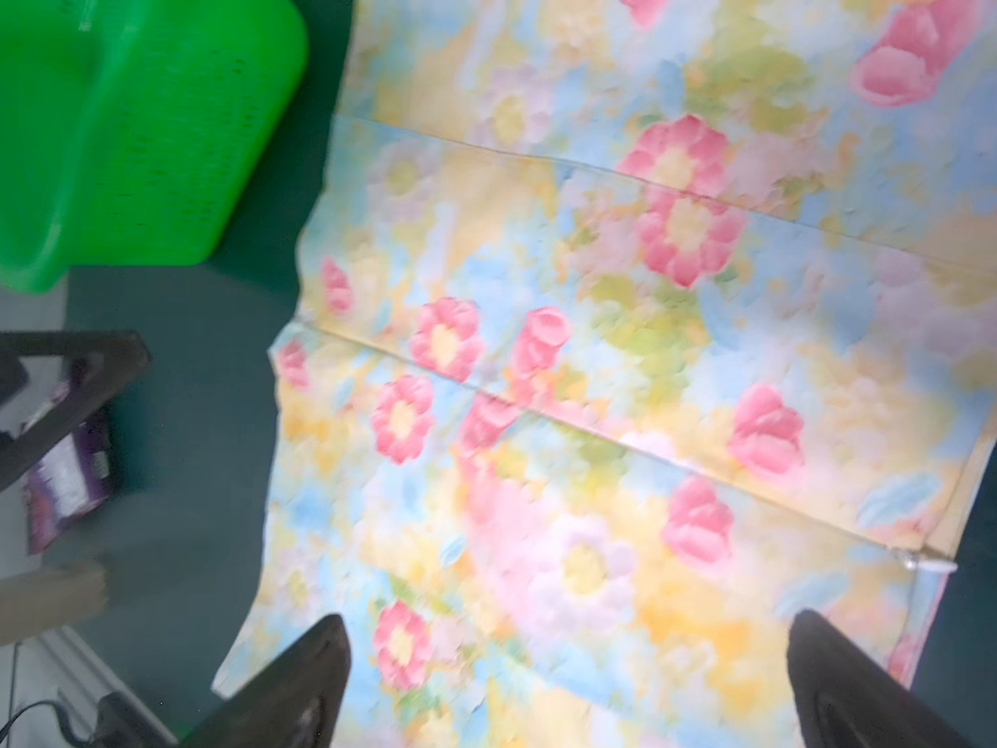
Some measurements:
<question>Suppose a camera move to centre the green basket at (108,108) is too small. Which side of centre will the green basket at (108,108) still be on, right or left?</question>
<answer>left</answer>
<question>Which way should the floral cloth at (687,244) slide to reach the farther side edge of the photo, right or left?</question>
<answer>left</answer>
